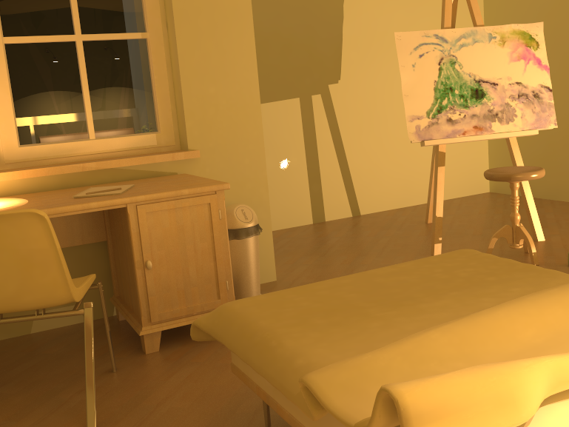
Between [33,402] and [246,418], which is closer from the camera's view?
[246,418]

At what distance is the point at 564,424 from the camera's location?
1.32m

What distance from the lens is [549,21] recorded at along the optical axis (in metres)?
5.52

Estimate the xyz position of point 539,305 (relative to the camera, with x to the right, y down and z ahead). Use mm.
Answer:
(678, 244, 1737)

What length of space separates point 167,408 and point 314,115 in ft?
11.6

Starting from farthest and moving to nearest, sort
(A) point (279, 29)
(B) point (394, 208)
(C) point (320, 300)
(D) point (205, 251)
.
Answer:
(B) point (394, 208)
(A) point (279, 29)
(D) point (205, 251)
(C) point (320, 300)

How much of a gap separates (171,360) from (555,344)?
1738mm

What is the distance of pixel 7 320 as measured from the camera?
2393 millimetres

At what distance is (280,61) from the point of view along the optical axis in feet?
17.5

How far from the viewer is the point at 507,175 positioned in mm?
3752

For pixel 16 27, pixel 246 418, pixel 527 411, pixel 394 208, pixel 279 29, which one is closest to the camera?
pixel 527 411

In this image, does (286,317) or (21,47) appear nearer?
(286,317)

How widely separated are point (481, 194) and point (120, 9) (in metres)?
4.06

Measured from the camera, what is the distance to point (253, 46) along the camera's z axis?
3736 millimetres

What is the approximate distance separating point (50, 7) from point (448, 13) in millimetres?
2467

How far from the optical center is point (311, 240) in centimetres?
498

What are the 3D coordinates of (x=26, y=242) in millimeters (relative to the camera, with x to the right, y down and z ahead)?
(-888, 99, 2274)

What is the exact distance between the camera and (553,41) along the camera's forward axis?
18.1 ft

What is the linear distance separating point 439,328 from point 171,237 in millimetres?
1606

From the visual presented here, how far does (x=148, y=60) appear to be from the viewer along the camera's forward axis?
11.9 feet

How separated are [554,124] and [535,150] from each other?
1592 millimetres

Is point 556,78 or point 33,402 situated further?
point 556,78

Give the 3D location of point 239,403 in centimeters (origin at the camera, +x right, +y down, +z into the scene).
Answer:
(-16, 69, 240)
